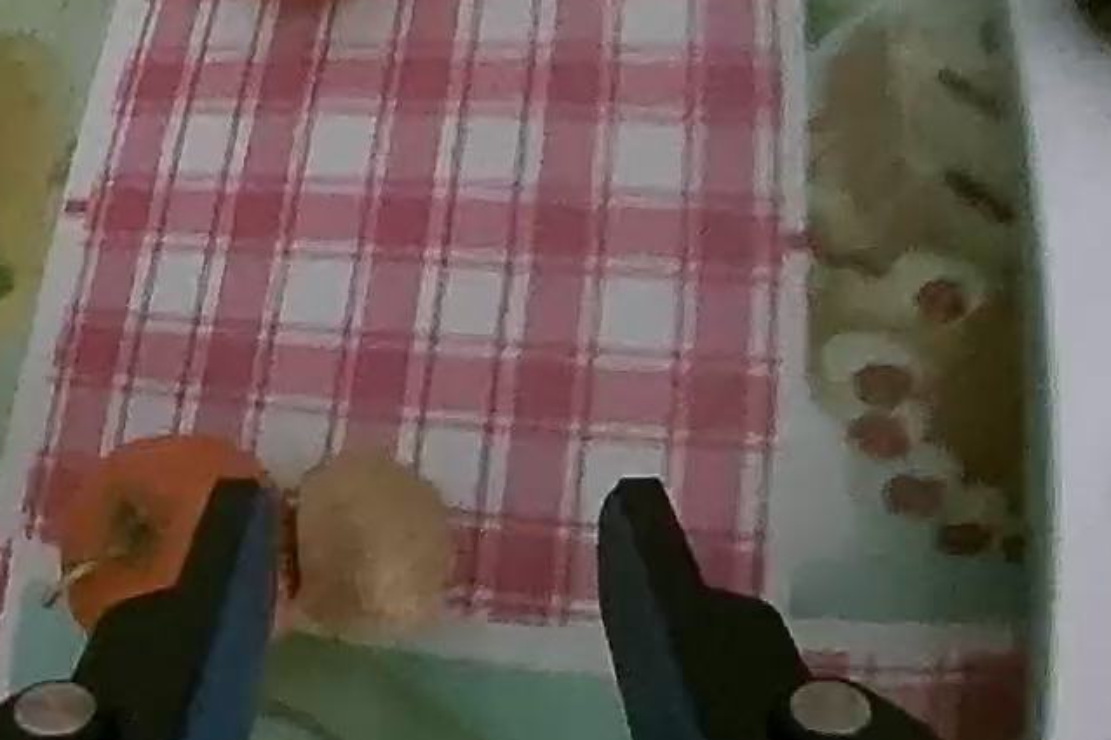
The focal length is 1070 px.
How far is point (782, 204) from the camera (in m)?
0.164
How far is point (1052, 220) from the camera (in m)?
0.149
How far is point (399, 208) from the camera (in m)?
0.179
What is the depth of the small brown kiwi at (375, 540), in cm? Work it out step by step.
Actual size ≈ 2.6 cm
Opposite edges: (373, 449), (378, 633)
Size in pixels = √((378 − 373)² + (633 − 449)²) = 184 px
Depth = focal length × actual size ÷ size in pixels = 1070 × 2.6 ÷ 184 = 15.1 cm
